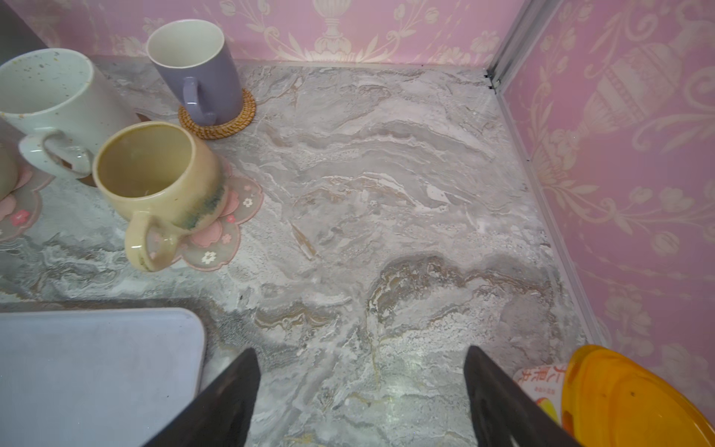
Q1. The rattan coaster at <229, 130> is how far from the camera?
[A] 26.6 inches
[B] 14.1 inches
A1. [B] 14.1 inches

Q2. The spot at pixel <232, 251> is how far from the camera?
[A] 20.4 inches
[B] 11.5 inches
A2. [B] 11.5 inches

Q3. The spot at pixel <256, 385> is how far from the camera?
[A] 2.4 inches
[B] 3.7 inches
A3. [B] 3.7 inches

